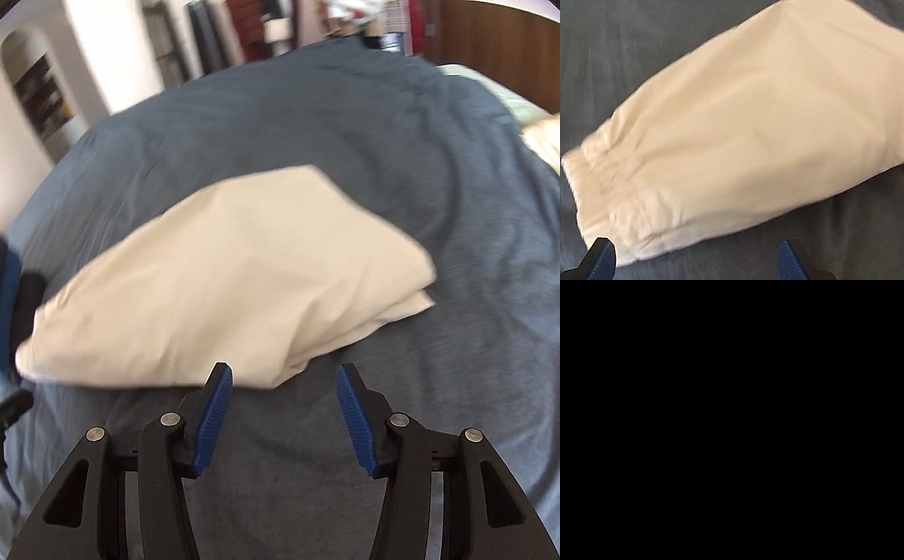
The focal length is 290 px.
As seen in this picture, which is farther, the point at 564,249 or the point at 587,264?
the point at 564,249

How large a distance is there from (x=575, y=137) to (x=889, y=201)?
0.877ft

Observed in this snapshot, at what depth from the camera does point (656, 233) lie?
6.05 inches

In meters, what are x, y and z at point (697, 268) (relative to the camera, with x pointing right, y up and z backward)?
(-0.021, -0.082, -0.169)

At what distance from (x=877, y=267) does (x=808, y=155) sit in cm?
9.1

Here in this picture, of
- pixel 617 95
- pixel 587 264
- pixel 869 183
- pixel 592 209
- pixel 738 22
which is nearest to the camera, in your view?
pixel 587 264

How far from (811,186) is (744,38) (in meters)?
0.154

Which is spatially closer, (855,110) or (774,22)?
(855,110)

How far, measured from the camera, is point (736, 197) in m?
0.160

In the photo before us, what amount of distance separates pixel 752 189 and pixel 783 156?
0.092 feet

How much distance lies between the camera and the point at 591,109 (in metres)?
0.250

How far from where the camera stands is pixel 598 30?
327 mm

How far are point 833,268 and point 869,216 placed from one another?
0.156 ft

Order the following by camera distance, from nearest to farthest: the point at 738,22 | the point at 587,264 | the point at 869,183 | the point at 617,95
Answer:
1. the point at 587,264
2. the point at 869,183
3. the point at 617,95
4. the point at 738,22

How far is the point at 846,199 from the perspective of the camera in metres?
0.193

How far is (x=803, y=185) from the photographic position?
171 mm

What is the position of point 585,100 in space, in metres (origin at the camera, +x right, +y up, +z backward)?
(-0.142, 0.042, -0.257)

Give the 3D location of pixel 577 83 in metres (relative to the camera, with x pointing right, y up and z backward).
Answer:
(-0.162, 0.064, -0.272)

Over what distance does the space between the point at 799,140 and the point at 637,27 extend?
0.254m

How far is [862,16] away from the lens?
0.325 m

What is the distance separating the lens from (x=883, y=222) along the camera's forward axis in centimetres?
18.1

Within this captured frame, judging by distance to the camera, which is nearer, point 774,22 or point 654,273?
point 654,273

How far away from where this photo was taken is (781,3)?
0.306 meters
